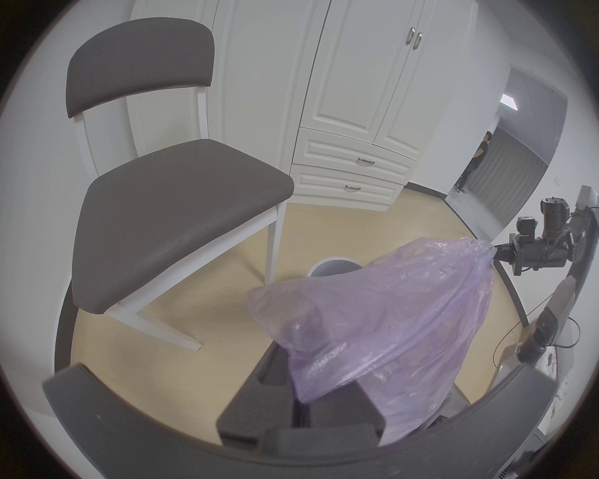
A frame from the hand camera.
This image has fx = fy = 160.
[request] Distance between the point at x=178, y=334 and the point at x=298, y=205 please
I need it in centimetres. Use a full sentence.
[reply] Between the point at x=178, y=334 and the point at x=298, y=205, the distance is 87.1 centimetres.
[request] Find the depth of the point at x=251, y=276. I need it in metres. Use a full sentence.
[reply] Looking through the camera, the point at x=251, y=276 is about 0.614 metres away.
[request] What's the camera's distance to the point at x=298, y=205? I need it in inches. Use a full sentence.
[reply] The range from the camera to the point at x=298, y=205 is 38.8 inches.
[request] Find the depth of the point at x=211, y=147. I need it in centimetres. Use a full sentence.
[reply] In camera coordinates, the point at x=211, y=147 has a depth of 34.3 centimetres.
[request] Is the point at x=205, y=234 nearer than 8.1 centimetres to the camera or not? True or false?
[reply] false
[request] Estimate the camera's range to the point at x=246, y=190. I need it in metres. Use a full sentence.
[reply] The distance from the camera to the point at x=246, y=190 is 0.244 metres.
